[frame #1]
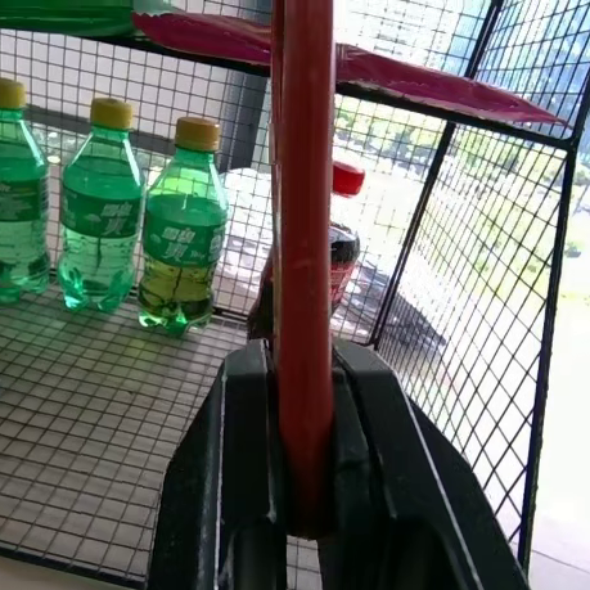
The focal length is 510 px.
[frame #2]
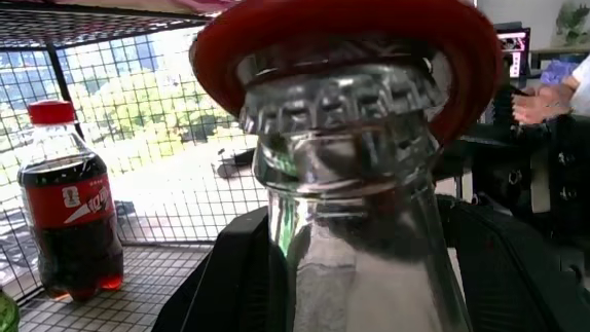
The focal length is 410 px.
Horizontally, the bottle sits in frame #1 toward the left.
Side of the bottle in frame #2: left.
